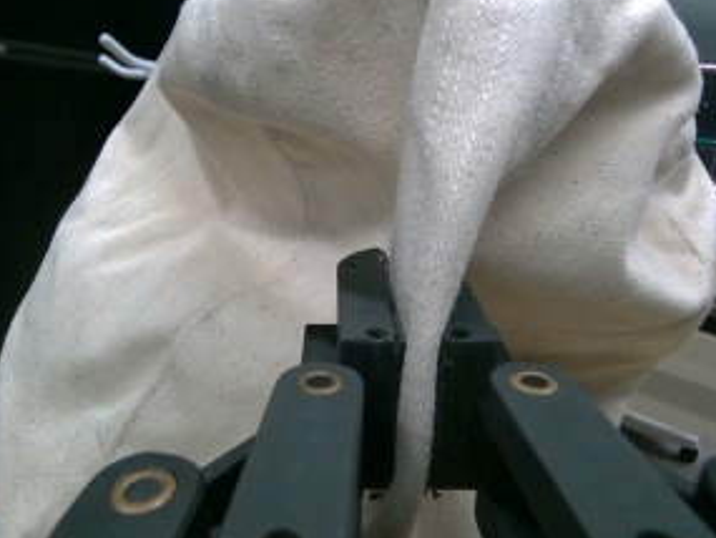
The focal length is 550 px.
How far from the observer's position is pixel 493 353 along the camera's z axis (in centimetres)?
8.0

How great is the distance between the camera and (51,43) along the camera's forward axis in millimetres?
1059

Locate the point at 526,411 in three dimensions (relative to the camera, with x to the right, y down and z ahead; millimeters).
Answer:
(20, 17, 66)

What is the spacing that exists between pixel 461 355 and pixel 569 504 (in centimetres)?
2.9

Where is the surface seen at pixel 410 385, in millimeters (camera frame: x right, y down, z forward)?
(8, 17, 82)

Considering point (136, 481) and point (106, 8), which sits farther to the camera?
point (106, 8)

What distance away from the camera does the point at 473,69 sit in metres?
0.084

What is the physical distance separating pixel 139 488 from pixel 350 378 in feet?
0.092

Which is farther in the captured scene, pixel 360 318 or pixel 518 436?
pixel 360 318

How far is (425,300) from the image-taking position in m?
0.085

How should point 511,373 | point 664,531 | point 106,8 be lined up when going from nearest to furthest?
1. point 664,531
2. point 511,373
3. point 106,8

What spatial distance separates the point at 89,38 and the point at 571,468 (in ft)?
4.303

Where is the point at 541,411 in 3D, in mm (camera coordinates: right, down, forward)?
(22, 17, 66)

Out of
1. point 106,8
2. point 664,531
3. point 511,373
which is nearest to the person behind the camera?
point 664,531

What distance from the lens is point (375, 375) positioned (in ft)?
0.262

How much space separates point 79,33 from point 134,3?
147 millimetres

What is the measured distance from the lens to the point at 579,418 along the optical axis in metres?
0.064

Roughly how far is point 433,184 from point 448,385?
3.1 centimetres

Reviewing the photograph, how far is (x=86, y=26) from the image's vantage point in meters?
1.103

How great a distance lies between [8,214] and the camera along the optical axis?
3.839 ft

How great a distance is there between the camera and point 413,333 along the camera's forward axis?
0.084 metres

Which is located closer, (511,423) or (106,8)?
(511,423)
